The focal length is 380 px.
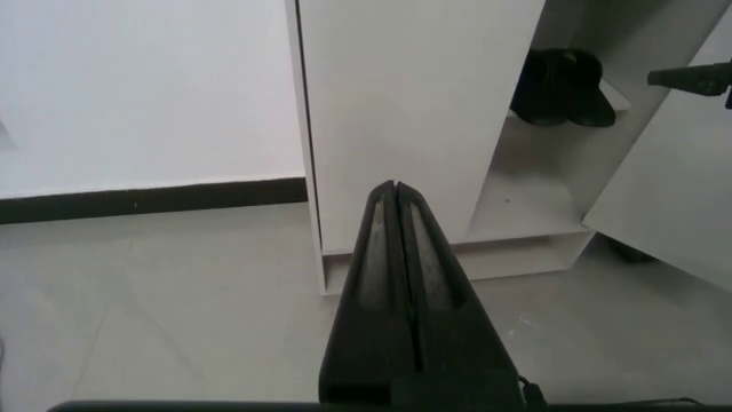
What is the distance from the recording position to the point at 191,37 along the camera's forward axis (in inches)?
20.20

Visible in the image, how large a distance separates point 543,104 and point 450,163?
0.460 ft

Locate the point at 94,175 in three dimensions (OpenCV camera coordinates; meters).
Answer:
(-0.468, -0.062, 0.635)

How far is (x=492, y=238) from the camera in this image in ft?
1.842

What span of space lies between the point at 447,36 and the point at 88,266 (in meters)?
0.671

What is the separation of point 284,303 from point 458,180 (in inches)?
13.51

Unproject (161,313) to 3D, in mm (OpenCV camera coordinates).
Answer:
(-322, 162, 585)

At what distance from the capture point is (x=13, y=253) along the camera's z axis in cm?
63.4

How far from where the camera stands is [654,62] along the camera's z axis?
439 mm

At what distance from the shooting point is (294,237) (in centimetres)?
68.0

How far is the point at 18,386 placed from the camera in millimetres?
510

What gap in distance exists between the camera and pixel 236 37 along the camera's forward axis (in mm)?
521

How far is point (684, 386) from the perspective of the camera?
54.8 cm

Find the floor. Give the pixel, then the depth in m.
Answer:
(170, 309), 0.589 m

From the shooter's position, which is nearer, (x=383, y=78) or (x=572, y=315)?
(x=383, y=78)

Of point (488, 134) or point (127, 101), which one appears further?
point (127, 101)

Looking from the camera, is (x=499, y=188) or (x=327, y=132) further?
(x=499, y=188)

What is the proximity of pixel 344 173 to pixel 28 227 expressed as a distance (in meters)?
0.646
